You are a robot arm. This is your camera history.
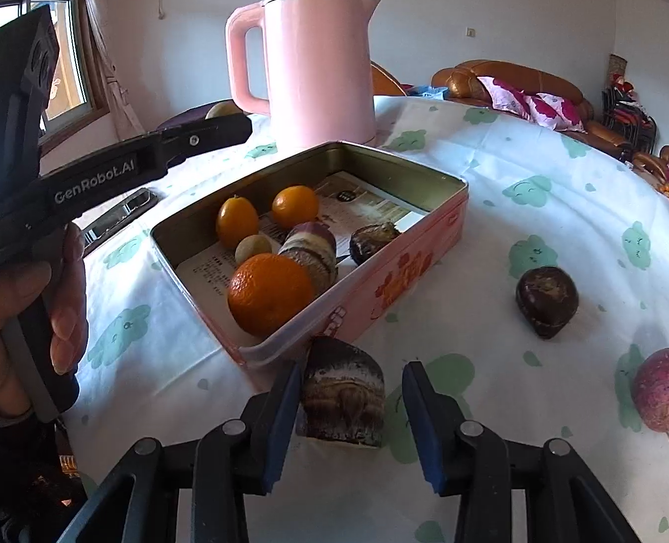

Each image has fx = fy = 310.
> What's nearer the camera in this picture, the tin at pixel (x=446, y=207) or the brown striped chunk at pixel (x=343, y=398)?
brown striped chunk
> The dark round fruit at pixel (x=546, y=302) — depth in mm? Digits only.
150
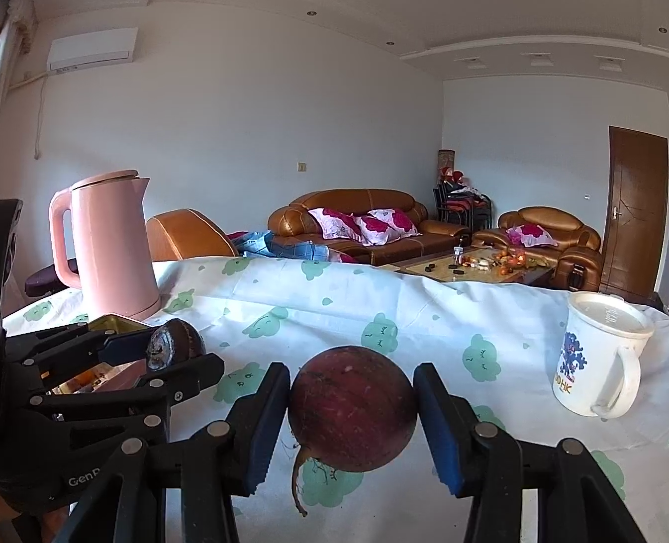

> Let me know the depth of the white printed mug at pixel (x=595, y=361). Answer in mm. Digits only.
176
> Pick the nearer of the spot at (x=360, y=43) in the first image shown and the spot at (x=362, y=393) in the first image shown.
spot at (x=362, y=393) in the first image shown
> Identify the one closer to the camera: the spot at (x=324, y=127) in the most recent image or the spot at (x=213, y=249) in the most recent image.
spot at (x=213, y=249) in the most recent image
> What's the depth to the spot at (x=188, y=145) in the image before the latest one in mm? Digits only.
126
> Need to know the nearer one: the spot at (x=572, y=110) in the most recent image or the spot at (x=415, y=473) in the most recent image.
spot at (x=415, y=473) in the most recent image
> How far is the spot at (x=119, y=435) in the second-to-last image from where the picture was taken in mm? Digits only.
127
